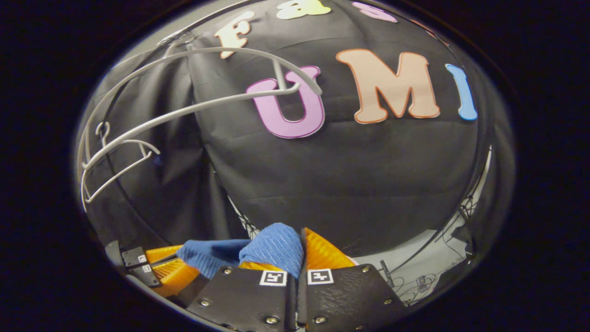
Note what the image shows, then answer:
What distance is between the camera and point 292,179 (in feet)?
2.044

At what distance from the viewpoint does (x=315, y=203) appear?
0.660 meters

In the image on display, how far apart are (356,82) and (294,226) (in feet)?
2.663

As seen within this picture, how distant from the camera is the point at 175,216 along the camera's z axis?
1.580 ft

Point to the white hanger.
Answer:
[193,103]

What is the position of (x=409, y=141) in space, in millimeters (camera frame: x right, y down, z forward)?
(409, -117, 411)

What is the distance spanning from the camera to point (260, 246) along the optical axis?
9.7cm

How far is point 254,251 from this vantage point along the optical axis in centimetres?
9.2

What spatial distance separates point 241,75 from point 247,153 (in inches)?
15.72

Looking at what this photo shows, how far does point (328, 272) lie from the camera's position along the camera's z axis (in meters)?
0.065

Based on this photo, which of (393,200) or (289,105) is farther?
(393,200)

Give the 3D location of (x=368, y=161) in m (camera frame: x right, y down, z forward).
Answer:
(0.268, -0.036, 0.505)

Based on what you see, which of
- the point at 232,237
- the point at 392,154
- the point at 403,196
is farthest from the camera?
the point at 232,237

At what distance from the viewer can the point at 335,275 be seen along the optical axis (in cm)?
6.1

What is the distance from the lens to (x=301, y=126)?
1.665ft

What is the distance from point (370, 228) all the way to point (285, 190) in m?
0.508

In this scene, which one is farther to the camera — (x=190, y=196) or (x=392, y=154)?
(x=190, y=196)

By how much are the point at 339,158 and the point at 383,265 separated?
971mm
